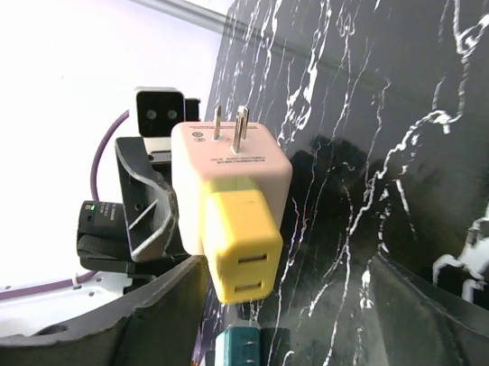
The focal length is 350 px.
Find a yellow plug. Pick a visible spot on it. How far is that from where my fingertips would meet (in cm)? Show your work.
Where the fingertips would meet: pixel (288, 262), depth ≈ 14.9 cm
Yellow plug: pixel (241, 235), depth ≈ 13.7 cm
Ahead = object depth − fingertip depth = 13.7 − 14.9 = -1.2 cm
Right of the fingertips ≈ -1.8 cm
Down from the fingertips ≈ -1.2 cm
Total distance = √(ahead² + right² + down²) = √((-1.2)² + (-1.8)² + (-1.2)²) = 2.5 cm
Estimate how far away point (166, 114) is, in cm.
31.5
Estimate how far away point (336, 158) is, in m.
0.221
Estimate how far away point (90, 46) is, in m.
0.683
